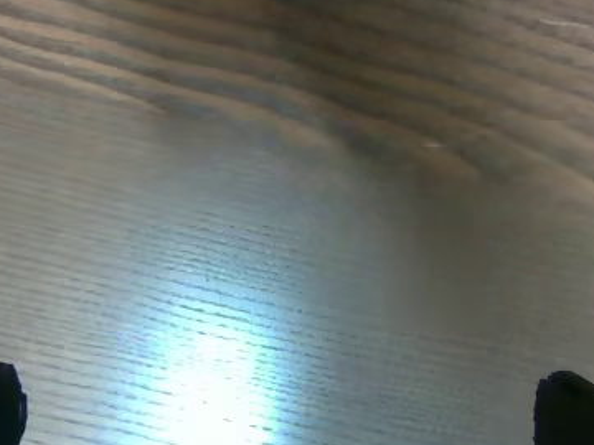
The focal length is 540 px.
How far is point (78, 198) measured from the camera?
0.221 metres

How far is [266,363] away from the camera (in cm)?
23.7

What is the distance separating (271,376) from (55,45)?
167 millimetres

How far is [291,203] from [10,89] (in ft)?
0.409

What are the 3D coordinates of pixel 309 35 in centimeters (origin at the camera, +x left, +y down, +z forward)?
(-0.5, -7.7, 21.8)

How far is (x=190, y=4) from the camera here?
0.213 meters

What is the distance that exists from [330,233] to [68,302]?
0.117 m

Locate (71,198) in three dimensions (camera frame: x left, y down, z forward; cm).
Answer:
(9.5, -1.0, 22.1)

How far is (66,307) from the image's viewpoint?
8.98 inches

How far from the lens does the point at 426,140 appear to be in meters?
0.227

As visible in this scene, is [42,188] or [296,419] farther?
[296,419]

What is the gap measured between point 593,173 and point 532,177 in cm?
2.7

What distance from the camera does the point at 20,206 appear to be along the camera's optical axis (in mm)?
220

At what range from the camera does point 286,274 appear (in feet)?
0.762

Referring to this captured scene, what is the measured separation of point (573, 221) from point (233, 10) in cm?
17.1

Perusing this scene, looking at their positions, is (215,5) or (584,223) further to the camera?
(584,223)

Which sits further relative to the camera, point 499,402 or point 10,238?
point 499,402

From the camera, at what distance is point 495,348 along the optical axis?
243 mm

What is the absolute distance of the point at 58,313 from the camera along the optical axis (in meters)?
0.228

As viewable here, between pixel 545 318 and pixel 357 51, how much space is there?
0.472ft

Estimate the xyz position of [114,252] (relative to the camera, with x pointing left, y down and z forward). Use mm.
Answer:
(78, 13, 226)
